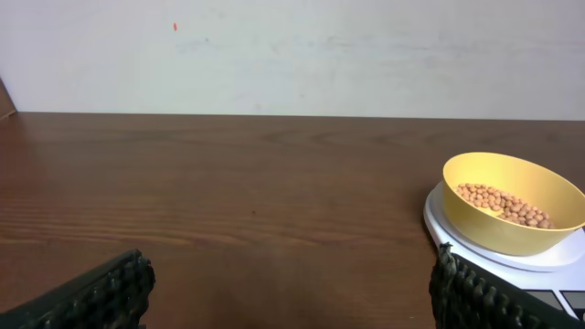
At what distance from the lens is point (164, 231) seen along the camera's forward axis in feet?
1.072

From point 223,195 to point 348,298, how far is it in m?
0.202

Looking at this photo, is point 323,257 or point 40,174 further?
point 40,174

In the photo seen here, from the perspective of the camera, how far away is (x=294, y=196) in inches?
15.26

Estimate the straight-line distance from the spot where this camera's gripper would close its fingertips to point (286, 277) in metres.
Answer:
0.201

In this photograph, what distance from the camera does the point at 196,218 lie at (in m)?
0.347

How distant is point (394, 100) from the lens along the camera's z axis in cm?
60.3

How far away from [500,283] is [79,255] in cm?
35.4

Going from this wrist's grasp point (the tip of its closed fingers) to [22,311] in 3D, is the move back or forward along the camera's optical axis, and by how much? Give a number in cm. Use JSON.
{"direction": "back", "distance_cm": 3.7}

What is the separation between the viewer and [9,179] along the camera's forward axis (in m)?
0.400

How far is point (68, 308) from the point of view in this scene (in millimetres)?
64

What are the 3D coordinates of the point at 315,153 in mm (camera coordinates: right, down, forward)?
(35, -19, 486)

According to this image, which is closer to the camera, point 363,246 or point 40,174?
point 363,246

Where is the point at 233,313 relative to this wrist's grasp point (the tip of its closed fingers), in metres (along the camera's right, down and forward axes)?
(-0.051, 0.092, 0.154)

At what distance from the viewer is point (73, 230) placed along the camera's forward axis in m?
0.324

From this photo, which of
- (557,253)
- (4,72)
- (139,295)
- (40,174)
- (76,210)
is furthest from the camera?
(4,72)

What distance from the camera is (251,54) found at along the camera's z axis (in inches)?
21.70

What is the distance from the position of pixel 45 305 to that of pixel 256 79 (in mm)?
552

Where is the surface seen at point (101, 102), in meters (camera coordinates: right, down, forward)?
(-0.391, -0.126, 0.596)

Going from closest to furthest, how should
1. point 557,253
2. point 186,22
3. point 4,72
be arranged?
1. point 557,253
2. point 186,22
3. point 4,72

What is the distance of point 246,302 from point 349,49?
46.5cm

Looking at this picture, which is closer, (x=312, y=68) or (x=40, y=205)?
(x=40, y=205)

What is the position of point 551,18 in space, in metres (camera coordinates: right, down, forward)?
(0.456, -0.259, 0.522)

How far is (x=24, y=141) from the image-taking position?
490mm

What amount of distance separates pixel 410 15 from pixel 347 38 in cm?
11.5

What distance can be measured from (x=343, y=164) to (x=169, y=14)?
15.61 inches

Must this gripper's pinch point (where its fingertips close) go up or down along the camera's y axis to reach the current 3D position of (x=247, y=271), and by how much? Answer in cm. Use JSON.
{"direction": "down", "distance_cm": 6.9}
